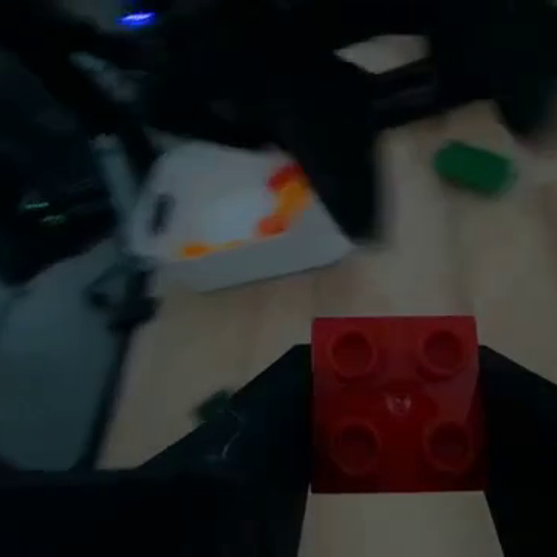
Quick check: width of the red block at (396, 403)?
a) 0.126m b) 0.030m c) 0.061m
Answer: b
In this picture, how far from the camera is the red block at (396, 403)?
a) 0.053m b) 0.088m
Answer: b
